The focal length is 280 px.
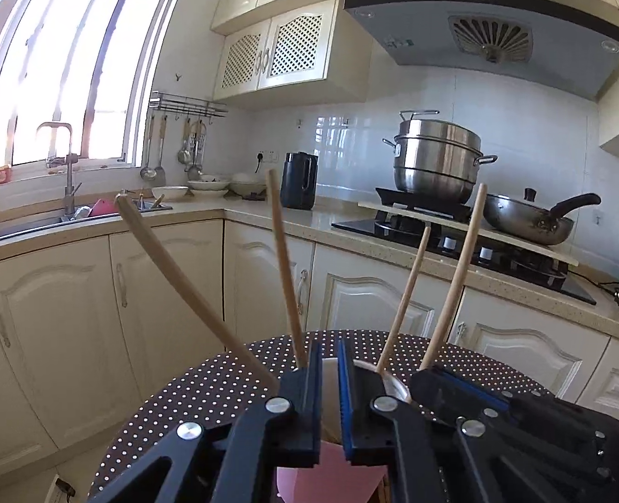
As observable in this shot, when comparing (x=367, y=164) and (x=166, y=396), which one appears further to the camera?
(x=367, y=164)

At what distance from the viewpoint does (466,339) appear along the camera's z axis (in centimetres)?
54.2

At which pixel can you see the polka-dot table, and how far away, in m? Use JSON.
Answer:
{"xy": [186, 398], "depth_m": 0.243}

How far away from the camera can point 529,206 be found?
53.4cm

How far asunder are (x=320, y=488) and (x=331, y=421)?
0.046m

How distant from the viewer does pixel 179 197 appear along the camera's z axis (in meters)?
1.114

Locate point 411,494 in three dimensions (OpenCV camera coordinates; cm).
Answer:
(2.0, 4.9, 3.9)

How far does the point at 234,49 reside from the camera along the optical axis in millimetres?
1194

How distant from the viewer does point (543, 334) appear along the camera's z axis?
1.414 feet

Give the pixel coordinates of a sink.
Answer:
[23,227]

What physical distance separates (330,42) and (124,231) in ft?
3.169

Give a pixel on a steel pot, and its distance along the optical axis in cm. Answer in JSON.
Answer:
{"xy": [436, 161], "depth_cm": 70.4}

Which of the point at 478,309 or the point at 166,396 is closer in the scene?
the point at 166,396

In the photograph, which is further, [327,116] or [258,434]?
[327,116]

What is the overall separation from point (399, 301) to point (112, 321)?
80.2cm

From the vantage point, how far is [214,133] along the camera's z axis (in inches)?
55.09

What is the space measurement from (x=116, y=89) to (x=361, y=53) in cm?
115.2

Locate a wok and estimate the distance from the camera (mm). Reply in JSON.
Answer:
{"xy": [527, 218], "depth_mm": 544}

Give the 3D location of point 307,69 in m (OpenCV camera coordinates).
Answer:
(-0.017, -0.728, 0.963)

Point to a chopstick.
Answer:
[284, 267]

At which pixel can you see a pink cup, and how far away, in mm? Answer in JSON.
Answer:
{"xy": [328, 489], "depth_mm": 122}

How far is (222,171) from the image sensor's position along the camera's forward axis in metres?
1.513

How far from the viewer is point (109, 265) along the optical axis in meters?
0.647
